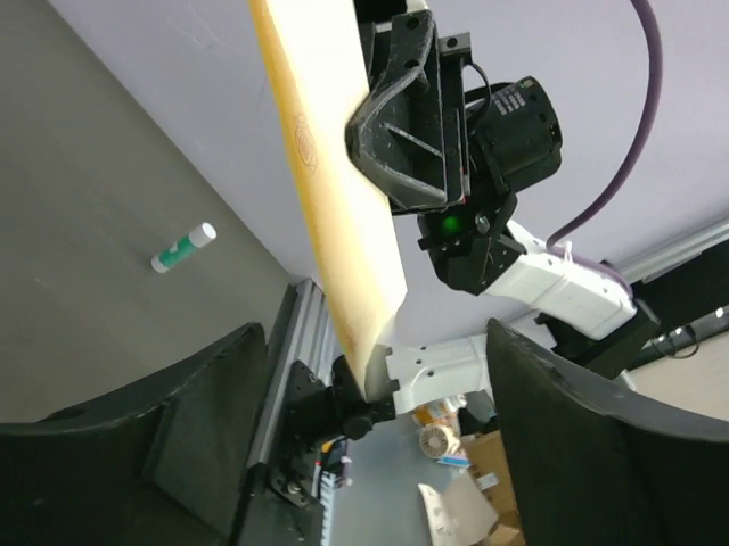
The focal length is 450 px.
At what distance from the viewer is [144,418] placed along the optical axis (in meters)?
0.07

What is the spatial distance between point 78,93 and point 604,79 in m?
0.70

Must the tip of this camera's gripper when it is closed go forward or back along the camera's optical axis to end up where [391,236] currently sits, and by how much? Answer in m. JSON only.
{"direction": "forward", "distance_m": 0.042}

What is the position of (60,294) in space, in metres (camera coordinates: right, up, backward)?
(-0.269, -0.018, -0.382)

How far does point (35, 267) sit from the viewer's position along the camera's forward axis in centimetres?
37.5

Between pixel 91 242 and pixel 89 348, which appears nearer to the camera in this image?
pixel 89 348

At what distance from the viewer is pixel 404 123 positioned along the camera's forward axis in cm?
21.8

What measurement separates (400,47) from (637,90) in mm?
583

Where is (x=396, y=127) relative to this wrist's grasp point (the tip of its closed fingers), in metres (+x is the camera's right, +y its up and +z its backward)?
(0.011, 0.082, -0.042)

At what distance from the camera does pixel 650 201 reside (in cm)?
73.1

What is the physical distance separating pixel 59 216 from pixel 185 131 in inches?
12.11

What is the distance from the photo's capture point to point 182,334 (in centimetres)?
48.5

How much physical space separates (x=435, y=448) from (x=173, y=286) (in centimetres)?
59.1

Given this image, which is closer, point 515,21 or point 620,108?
point 515,21

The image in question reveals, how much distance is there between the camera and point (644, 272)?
779 millimetres

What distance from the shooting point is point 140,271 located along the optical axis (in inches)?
18.78

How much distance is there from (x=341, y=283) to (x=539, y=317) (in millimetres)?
438

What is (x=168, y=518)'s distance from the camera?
0.08 meters

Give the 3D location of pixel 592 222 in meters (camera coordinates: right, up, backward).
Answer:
(0.378, 0.088, -0.752)

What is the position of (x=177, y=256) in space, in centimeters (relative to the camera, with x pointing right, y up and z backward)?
(-21.3, 1.9, -48.8)

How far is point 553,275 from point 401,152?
25.7 cm

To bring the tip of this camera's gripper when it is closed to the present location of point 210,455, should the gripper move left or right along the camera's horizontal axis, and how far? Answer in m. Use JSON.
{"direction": "left", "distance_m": 0.037}

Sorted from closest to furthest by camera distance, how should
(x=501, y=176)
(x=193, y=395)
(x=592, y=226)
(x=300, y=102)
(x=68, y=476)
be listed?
1. (x=68, y=476)
2. (x=193, y=395)
3. (x=300, y=102)
4. (x=501, y=176)
5. (x=592, y=226)

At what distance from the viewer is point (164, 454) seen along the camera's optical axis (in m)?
0.08

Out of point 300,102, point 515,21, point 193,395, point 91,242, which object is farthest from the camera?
point 515,21

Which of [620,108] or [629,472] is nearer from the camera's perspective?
[629,472]

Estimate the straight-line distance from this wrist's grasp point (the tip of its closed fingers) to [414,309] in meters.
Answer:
0.72
